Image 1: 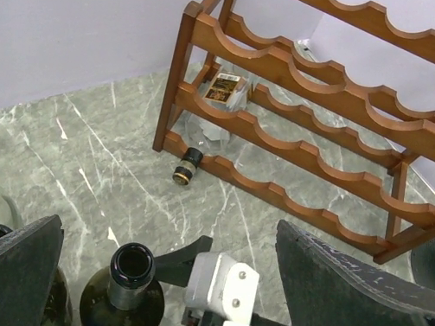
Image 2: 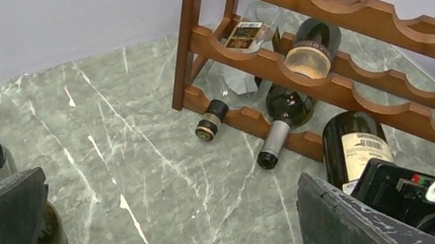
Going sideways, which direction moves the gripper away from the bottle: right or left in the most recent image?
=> left
